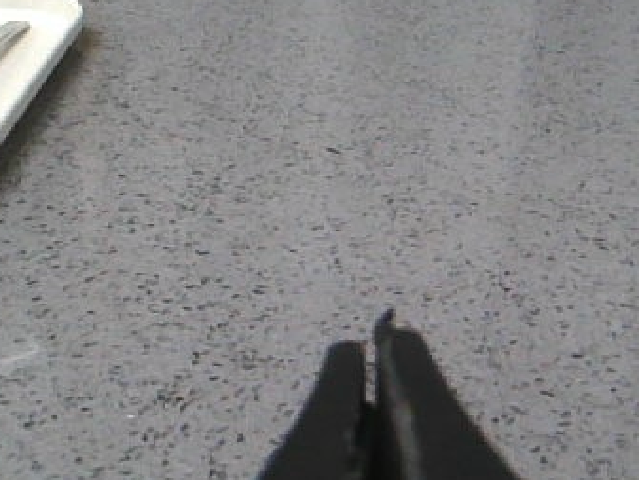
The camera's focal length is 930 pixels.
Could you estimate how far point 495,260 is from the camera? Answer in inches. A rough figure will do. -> Roughly 11 inches from the viewpoint.
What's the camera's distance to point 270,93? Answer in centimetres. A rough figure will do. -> Maybe 37 centimetres.
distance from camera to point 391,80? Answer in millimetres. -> It's roughly 391 millimetres from the lens.
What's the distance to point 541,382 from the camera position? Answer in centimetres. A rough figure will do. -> Roughly 24 centimetres from the viewpoint.
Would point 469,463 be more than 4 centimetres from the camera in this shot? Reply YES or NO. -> YES
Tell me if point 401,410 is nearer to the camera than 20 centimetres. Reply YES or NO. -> YES
